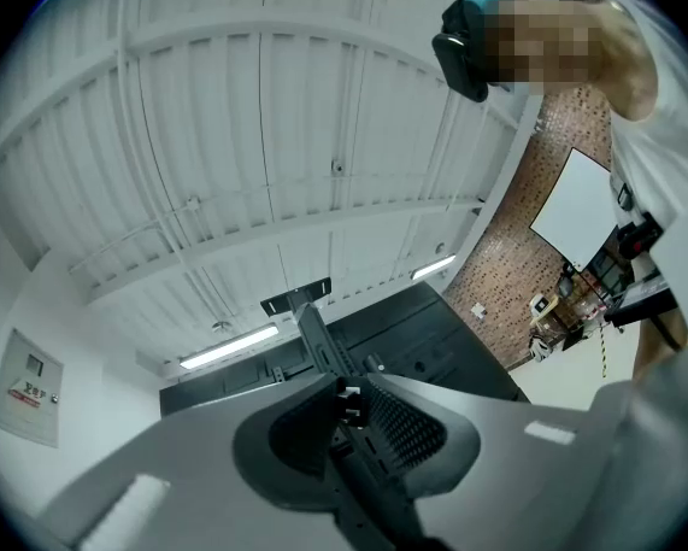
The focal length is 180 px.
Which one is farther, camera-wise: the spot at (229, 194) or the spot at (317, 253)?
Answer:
the spot at (317, 253)
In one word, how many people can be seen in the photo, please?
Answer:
One
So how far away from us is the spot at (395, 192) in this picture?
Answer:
approx. 1907 mm
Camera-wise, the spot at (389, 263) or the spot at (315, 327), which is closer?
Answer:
the spot at (315, 327)
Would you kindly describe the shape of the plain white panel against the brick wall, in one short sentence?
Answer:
It is a flat rectangle.
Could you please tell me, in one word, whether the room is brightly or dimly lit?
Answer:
Brightly
